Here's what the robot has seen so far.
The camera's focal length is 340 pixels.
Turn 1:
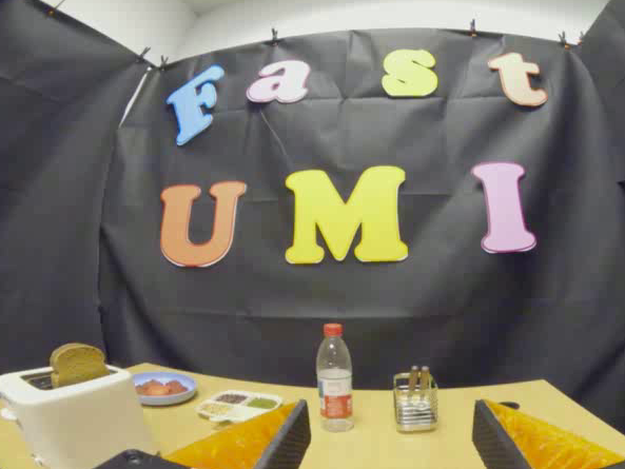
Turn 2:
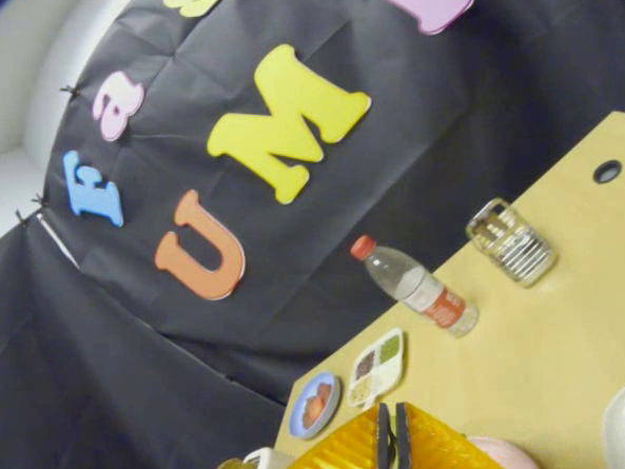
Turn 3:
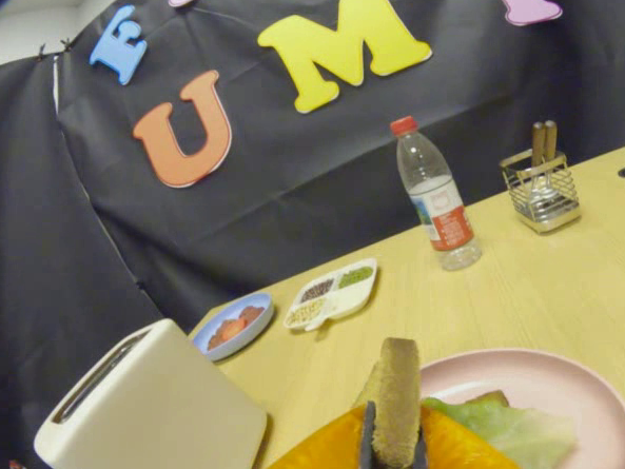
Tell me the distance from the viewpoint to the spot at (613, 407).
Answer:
10.5 cm
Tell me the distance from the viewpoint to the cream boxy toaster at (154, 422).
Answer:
19.7 cm
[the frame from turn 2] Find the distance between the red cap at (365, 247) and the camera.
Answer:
44.8 cm
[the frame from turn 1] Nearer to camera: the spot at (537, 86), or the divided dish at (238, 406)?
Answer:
The divided dish at (238, 406)
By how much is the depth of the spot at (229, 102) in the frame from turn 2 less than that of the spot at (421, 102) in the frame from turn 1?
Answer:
19.3 cm
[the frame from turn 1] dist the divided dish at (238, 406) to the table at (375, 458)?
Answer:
32.3 cm
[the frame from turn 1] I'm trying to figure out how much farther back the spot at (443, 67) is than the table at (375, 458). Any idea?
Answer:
60.0 cm
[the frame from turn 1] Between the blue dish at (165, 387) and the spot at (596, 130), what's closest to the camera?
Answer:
The blue dish at (165, 387)
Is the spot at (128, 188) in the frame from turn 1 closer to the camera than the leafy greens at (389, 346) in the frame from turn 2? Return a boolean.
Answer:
False
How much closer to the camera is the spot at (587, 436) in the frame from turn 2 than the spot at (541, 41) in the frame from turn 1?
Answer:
73.4 cm
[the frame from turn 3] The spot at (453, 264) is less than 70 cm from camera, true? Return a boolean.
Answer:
True
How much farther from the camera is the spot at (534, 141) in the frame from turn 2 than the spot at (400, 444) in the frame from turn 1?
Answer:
20.0 cm
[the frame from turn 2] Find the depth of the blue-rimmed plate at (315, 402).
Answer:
66.8 cm
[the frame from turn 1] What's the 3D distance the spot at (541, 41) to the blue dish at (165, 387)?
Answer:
179.1 cm
